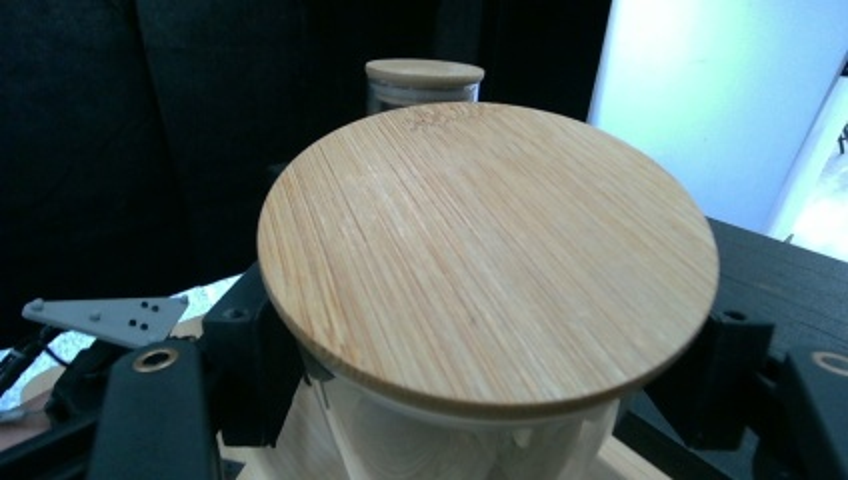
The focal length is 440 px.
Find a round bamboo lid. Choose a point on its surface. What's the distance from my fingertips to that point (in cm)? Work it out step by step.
Where the fingertips would meet: pixel (456, 264), depth ~ 11.2 cm
Round bamboo lid: pixel (491, 263), depth ~ 6.7 cm
Ahead = object depth - fingertip depth = 6.7 - 11.2 = -4.5 cm
Right of the fingertips ~ 0.2 cm
Down from the fingertips ~ -0.3 cm
Distance = sqrt(ahead**2 + right**2 + down**2) = sqrt((-4.5)**2 + 0.2**2 + (-0.3)**2) = 4.5 cm
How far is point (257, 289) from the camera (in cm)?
7.8
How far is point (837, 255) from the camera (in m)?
2.020
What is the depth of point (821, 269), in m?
0.237
